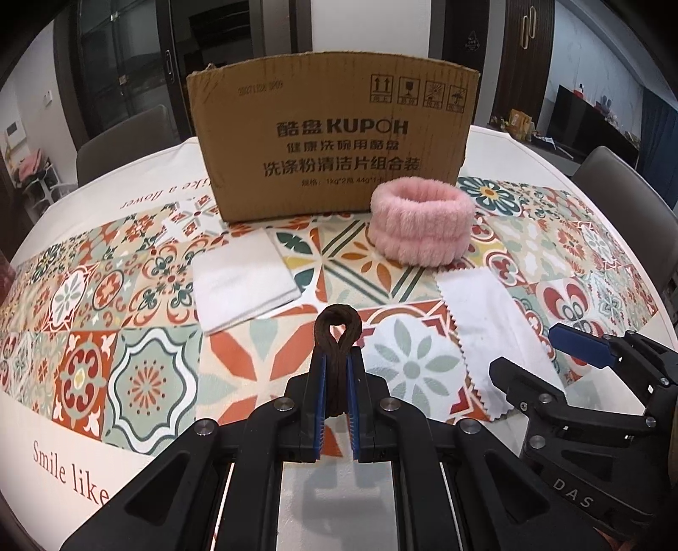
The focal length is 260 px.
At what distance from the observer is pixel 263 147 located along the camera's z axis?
0.575 ft

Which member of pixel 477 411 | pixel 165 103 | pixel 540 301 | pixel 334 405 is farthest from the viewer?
pixel 165 103

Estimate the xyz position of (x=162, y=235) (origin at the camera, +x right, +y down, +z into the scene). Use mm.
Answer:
(-190, -57, 235)

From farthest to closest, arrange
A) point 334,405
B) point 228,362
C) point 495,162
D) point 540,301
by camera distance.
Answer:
point 495,162
point 540,301
point 228,362
point 334,405

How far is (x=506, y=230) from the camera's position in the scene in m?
0.232

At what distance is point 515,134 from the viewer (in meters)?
1.570

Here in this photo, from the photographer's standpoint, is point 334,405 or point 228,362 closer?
point 334,405

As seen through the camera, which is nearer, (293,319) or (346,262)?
(293,319)

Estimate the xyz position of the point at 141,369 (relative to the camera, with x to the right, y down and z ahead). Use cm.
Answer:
(-14.1, 5.9, 14.4)

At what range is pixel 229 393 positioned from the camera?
0.139 m

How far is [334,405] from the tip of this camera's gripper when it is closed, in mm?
30

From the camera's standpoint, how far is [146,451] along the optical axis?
108mm

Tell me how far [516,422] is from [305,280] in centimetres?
17.9

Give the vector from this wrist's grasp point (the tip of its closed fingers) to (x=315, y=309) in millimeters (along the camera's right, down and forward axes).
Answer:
(-14, -20, 45)

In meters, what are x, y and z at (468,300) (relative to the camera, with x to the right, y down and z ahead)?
(0.098, 0.009, 0.175)

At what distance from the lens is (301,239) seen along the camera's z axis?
22.0cm

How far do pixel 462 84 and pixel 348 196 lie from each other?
0.466 ft

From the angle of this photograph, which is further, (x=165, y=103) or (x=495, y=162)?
(x=165, y=103)

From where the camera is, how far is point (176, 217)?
10.01 inches

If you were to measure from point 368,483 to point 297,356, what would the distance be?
0.087m

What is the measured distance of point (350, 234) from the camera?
0.224 meters

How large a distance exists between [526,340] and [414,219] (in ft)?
0.395

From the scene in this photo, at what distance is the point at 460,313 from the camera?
0.554ft

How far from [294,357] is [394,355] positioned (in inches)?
2.42

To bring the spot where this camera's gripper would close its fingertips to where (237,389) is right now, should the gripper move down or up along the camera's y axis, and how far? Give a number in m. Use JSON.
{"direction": "down", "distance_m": 0.026}

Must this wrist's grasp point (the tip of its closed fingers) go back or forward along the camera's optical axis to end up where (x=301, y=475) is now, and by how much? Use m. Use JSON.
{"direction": "back", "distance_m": 0.020}

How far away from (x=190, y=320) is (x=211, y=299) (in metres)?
0.023
